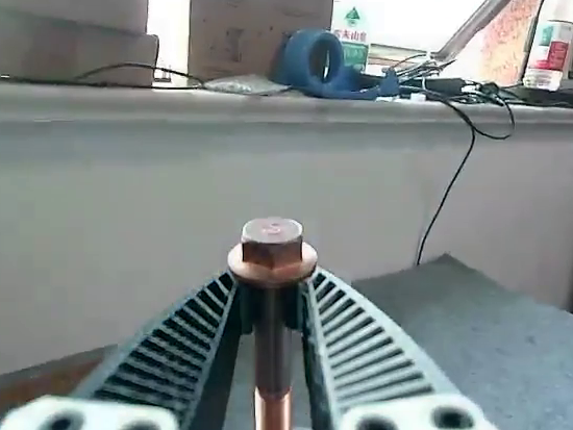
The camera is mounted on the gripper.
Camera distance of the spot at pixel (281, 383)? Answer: approximately 12.3 cm
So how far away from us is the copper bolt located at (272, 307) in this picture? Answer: approximately 11.4 cm
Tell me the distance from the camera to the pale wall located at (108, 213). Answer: approximately 43.7 cm
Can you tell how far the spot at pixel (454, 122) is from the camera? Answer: approximately 69.4 cm
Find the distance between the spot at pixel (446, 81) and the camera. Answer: approximately 70.1 cm
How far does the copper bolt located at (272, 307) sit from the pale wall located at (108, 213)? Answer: approximately 36.2 cm
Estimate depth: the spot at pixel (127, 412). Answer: approximately 7.2 cm
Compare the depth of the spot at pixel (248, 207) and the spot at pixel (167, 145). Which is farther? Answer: the spot at pixel (248, 207)
